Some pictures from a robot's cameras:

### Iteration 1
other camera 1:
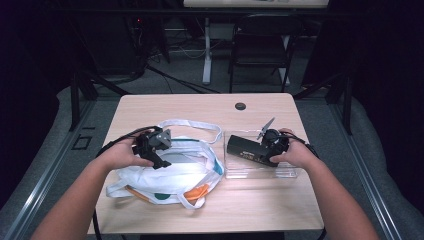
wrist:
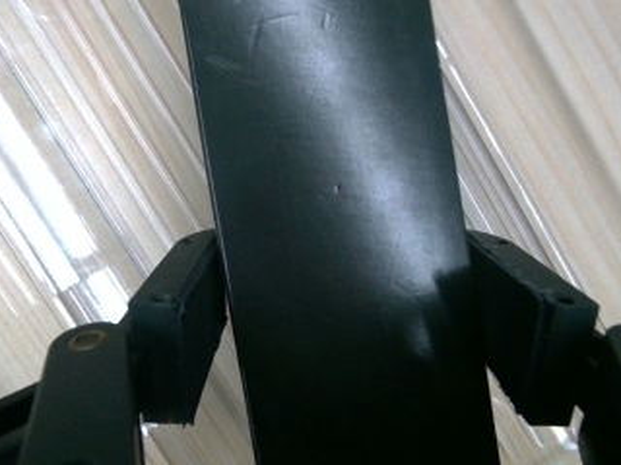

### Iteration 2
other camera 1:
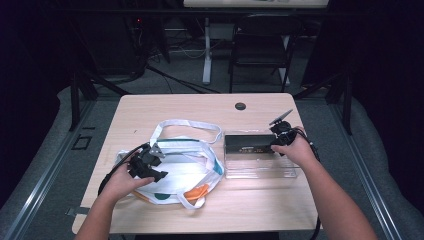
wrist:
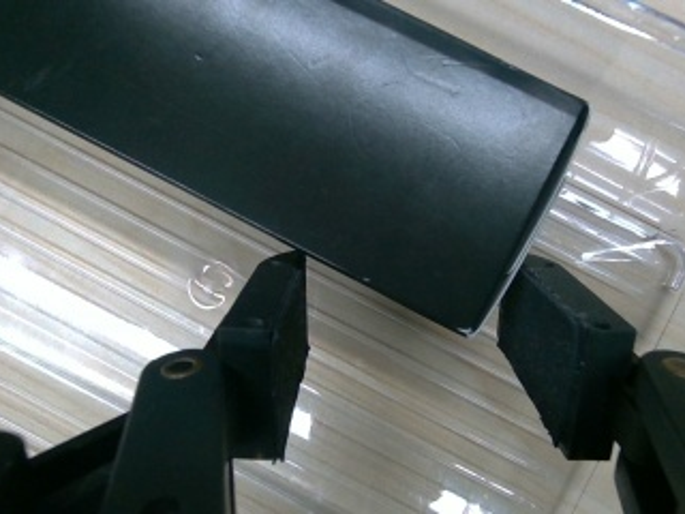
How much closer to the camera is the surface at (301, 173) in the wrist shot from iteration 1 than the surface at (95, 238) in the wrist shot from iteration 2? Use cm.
7.4 cm
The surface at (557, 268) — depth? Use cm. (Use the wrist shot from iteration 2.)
roughly 9.1 cm
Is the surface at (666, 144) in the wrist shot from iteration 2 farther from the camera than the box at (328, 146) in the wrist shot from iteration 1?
yes
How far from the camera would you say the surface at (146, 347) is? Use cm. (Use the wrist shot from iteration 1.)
roughly 6.7 cm
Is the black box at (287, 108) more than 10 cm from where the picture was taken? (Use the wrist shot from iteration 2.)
no
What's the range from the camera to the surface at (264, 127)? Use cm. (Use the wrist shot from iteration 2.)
roughly 8.4 cm
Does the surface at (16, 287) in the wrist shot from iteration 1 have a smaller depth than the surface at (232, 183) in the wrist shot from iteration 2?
no
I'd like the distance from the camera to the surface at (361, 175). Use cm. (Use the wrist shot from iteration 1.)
roughly 7.6 cm
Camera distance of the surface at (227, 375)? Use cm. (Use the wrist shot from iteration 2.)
roughly 7.2 cm
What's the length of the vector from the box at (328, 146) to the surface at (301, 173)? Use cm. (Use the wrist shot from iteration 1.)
roughly 0.7 cm
